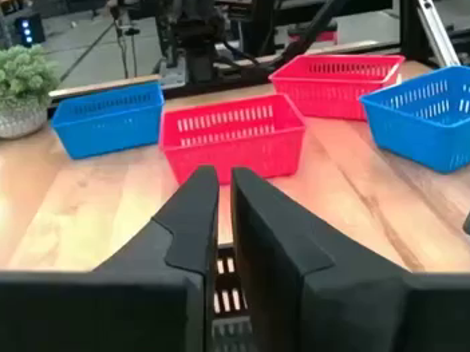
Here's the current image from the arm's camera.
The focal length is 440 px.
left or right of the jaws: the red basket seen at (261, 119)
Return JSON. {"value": "right"}
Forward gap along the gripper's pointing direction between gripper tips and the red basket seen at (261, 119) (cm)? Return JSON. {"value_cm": 40.7}
